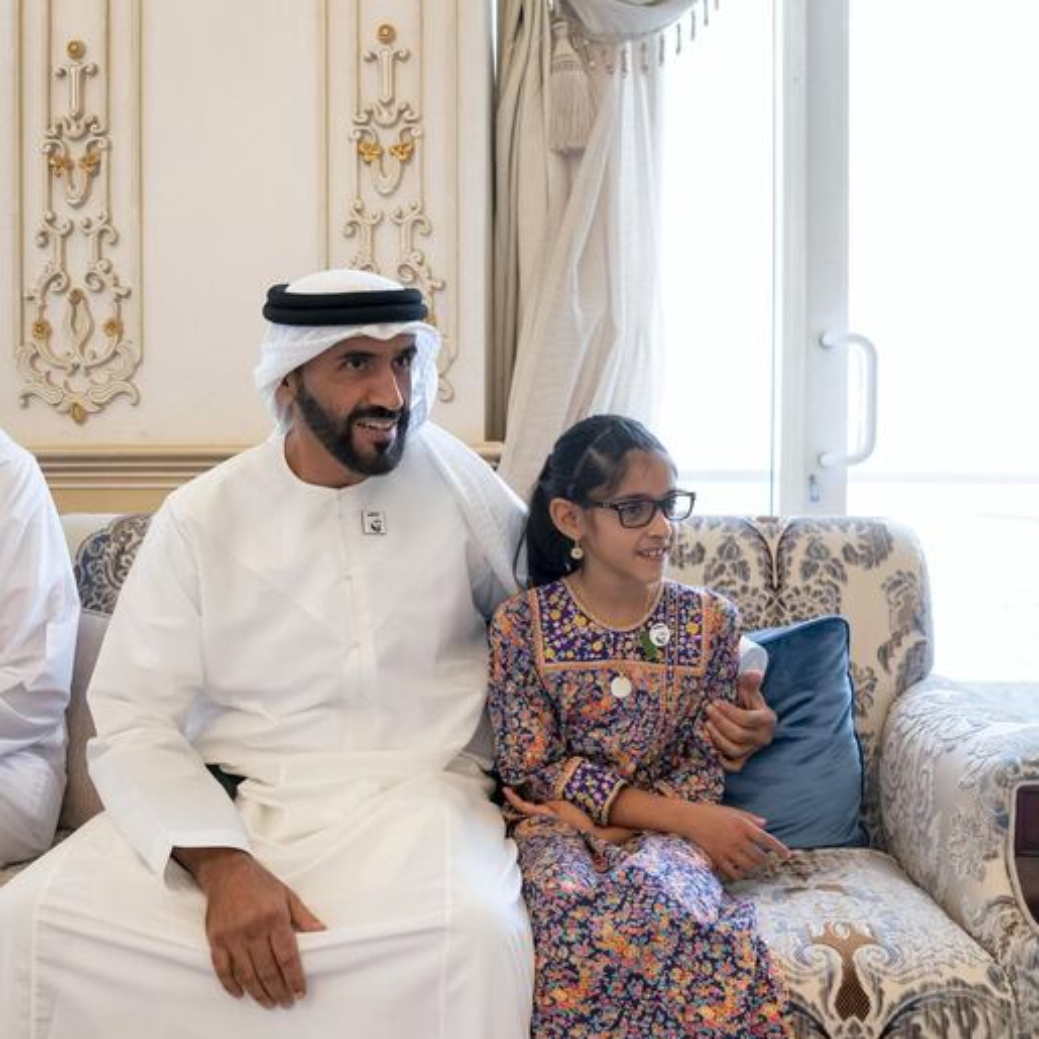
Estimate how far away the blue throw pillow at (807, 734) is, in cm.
236.3
